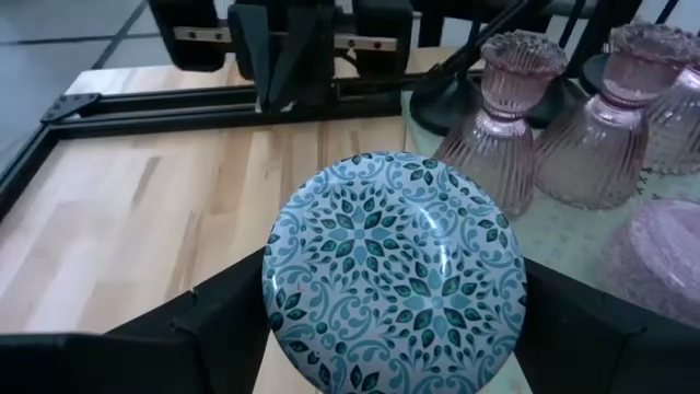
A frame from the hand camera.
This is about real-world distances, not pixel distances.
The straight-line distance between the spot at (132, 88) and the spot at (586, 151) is 614 mm.
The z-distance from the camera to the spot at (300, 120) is 491 mm.
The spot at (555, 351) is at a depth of 76 mm.
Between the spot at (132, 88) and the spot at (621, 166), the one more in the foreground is the spot at (621, 166).
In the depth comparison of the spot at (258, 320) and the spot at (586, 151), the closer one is the spot at (258, 320).
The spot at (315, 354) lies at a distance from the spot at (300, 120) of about 444 mm.
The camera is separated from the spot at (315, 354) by 75 mm.
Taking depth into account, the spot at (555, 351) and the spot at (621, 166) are 180 mm apart.
